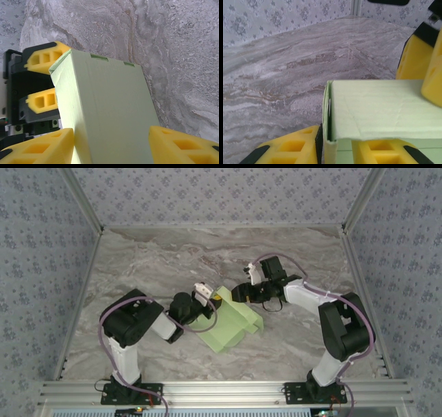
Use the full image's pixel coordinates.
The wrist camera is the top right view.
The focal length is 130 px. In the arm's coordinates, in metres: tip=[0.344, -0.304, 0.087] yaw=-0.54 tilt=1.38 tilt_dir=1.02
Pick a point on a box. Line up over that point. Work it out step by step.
Box: at (380, 109)
Where the gripper would land: (336, 132)
Error right in the picture ~ 0.022 m
Error up in the picture ~ -0.006 m (measured parallel to the ground, though from here the point appears above the landing spot)
Picture right, in the arm's axes = (cos(yaw), sin(yaw)) = (cos(-0.54), sin(-0.54)) = (0.858, -0.514)
Picture up, in the arm's axes = (-sin(yaw), cos(yaw)) = (0.514, 0.858)
Move = error right * picture right + error up * picture up = 0.022 * (0.858, -0.514) + (-0.006) * (0.514, 0.858) = (0.016, -0.016) m
Goal = tip + move = (0.344, -0.304) + (0.016, -0.016) = (0.360, -0.320) m
Length of the move = sqrt(0.016**2 + (-0.016)**2) = 0.023 m
Already lined up (within 0.02 m)? 0.023 >= 0.02, so no
